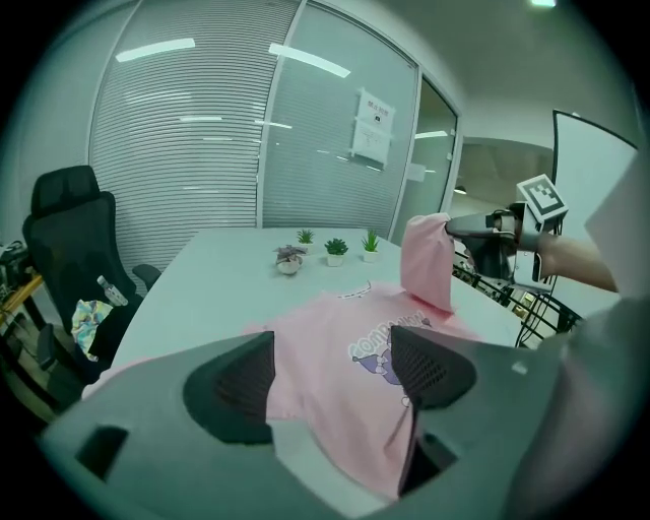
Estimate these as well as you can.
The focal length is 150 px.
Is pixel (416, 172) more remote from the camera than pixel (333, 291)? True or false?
True.
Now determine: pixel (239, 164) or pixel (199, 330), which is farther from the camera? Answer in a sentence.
Comparing how far pixel (239, 164) and pixel (199, 330) are from the camera, the farther is pixel (239, 164).
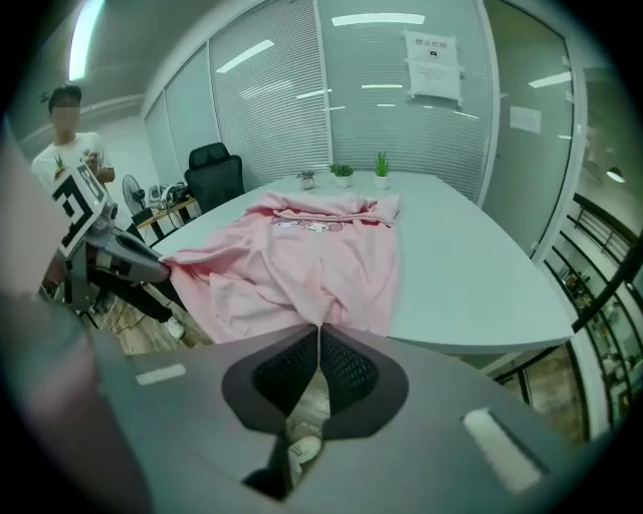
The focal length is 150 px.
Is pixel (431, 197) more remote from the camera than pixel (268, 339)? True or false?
True.
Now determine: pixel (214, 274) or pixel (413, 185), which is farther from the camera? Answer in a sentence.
Comparing how far pixel (214, 274) and pixel (413, 185) are from the camera, the farther is pixel (413, 185).
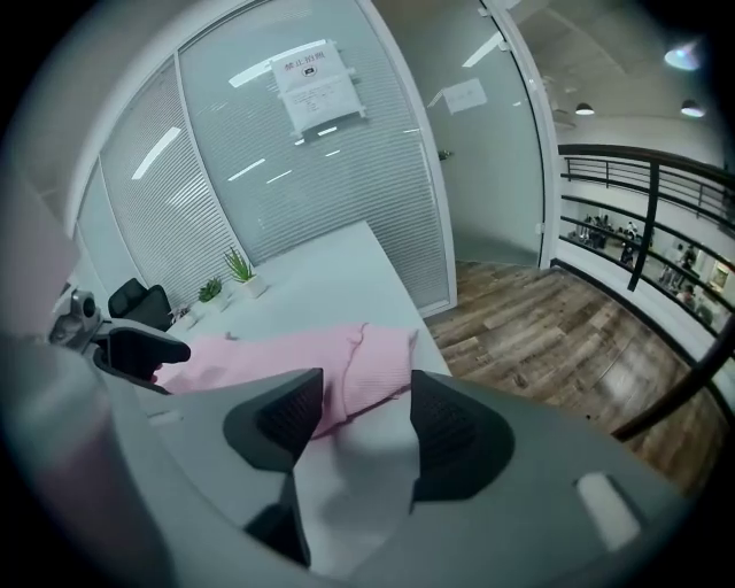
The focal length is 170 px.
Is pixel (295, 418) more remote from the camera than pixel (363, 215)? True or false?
False.
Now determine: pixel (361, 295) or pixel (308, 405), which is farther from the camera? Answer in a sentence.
Comparing how far pixel (361, 295) and pixel (308, 405) are from the camera, the farther is pixel (361, 295).
